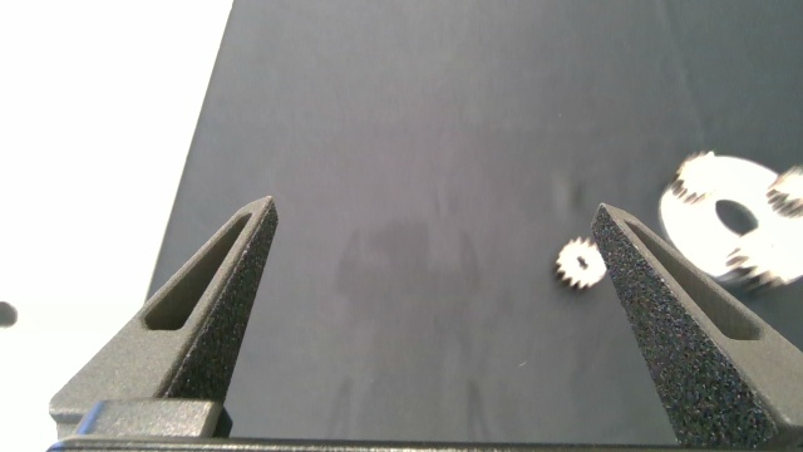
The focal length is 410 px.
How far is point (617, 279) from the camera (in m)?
0.112
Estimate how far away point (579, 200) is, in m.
0.427
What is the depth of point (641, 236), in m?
0.107
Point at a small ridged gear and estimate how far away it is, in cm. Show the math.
Location: (693, 182)
Opposite edges: (676, 175), (713, 177)
Apparent size = sqrt((713 - 676)^2 + (177 - 175)^2) = 37 px
True size ≈ 3.8 cm
Depth = focal length * true size / apparent size = 410 * 3.8 / 37 = 42.1 cm
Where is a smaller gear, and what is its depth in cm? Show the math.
Location: (581, 269)
Opposite edges: (568, 243), (588, 286)
Apparent size = sqrt((588 - 568)^2 + (286 - 243)^2) = 47 px
True size ≈ 4.3 cm
Depth = focal length * true size / apparent size = 410 * 4.3 / 47 = 37.5 cm
